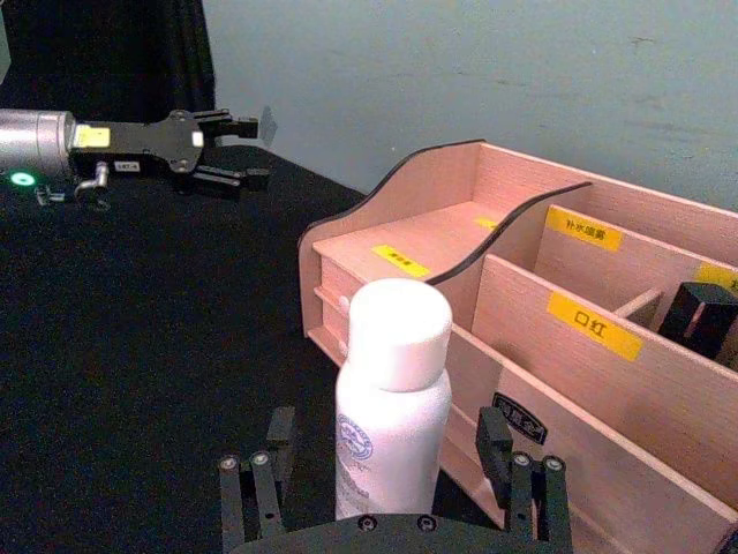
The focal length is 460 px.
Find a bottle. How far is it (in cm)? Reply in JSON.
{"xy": [393, 387], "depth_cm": 15.2}
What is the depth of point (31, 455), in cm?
26.4
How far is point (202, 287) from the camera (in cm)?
43.0
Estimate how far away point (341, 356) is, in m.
0.34
